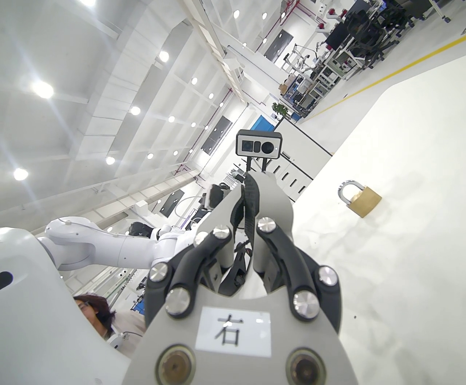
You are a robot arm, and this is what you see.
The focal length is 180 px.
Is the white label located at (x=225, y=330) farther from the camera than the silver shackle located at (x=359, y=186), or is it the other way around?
The silver shackle.
